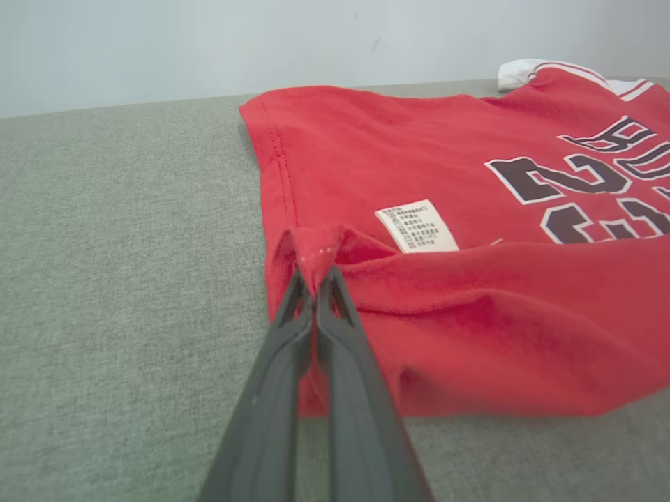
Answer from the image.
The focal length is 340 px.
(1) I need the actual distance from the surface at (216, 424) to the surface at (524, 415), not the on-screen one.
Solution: About 10.9 cm
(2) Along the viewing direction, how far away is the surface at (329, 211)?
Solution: About 18.2 cm
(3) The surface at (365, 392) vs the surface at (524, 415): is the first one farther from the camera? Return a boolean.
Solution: False
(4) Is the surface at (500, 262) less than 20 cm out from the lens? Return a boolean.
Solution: True
